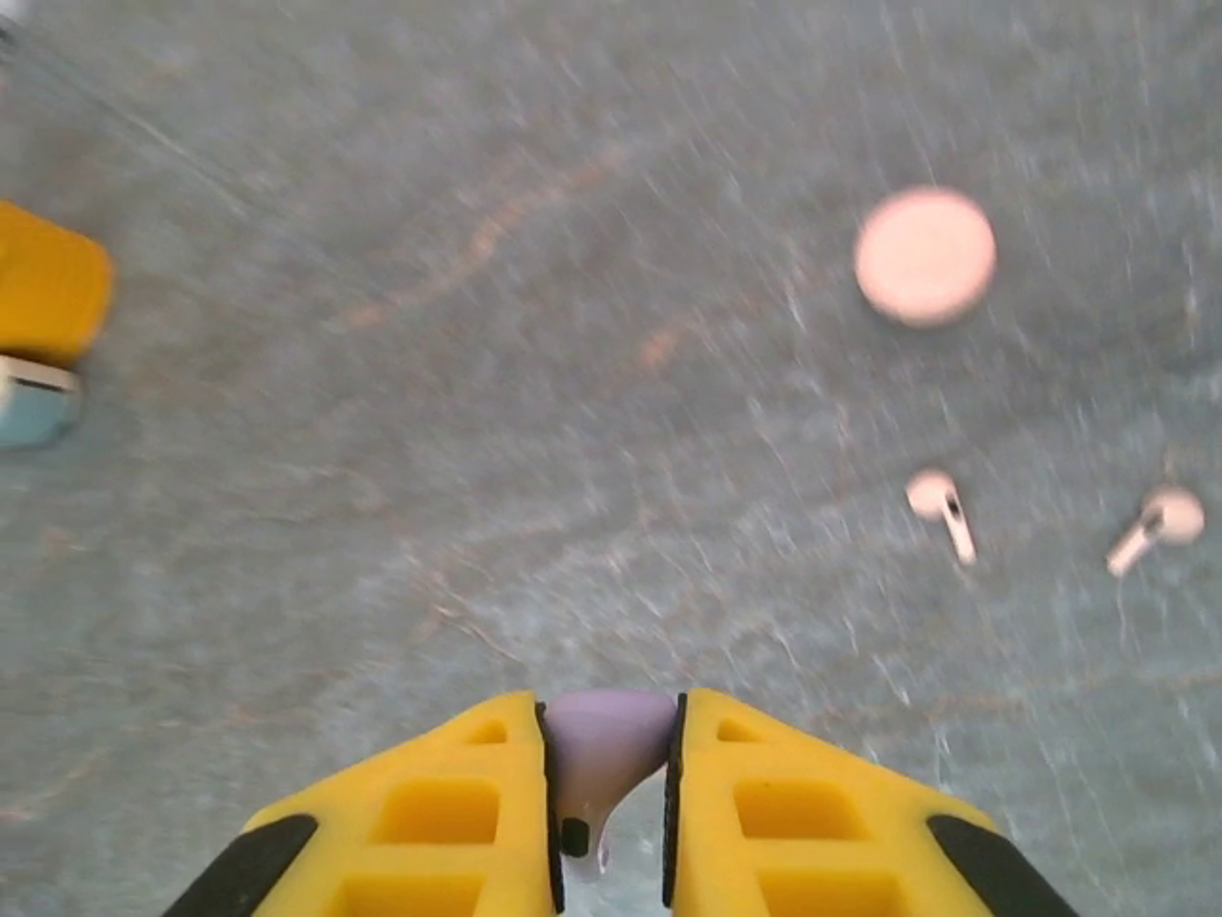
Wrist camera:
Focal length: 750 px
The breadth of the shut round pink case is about 5 centimeters.
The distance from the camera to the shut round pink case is 27 centimeters.
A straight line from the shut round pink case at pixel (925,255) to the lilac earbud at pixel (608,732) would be 25 centimeters long.
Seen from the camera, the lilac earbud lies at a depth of 8 centimeters.
